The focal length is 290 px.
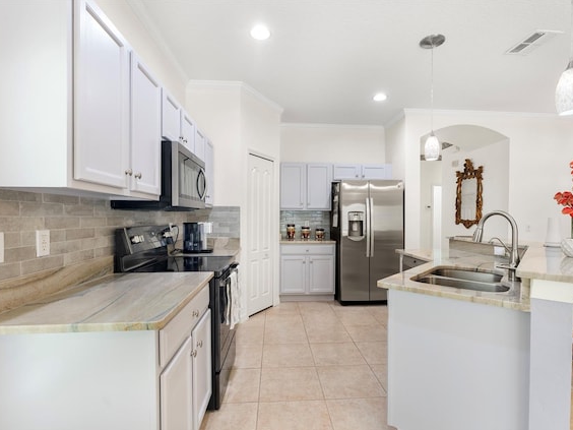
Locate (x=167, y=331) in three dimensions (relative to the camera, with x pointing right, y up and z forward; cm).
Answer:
(-45, -45, 112)

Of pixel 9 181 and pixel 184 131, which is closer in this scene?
pixel 9 181

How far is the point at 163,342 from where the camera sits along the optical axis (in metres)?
1.08

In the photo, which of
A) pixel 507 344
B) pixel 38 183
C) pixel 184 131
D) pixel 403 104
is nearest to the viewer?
pixel 38 183

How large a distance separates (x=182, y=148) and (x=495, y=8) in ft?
8.05

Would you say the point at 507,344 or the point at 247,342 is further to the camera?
the point at 247,342

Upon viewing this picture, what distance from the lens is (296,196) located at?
14.8 feet

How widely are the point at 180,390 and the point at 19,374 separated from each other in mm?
557

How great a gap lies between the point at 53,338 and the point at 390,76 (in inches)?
137

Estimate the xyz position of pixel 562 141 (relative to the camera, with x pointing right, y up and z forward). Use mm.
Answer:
(4049, 1073, 4152)

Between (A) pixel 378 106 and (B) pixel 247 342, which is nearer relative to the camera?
(B) pixel 247 342

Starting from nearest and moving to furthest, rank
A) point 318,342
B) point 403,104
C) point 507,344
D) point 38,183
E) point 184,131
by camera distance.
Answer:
point 38,183, point 507,344, point 184,131, point 318,342, point 403,104

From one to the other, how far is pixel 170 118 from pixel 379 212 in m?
3.00

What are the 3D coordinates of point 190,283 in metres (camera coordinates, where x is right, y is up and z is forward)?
(-0.50, -0.36, 1.55)

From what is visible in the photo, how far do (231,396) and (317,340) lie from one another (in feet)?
3.75

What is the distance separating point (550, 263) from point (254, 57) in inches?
110

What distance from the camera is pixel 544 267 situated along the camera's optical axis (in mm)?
1278

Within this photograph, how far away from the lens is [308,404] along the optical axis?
76.3 inches

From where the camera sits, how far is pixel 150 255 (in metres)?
2.18

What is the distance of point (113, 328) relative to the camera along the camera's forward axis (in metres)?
0.96

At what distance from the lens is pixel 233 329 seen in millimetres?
2289

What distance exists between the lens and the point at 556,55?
2659 mm

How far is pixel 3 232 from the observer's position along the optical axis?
113 cm
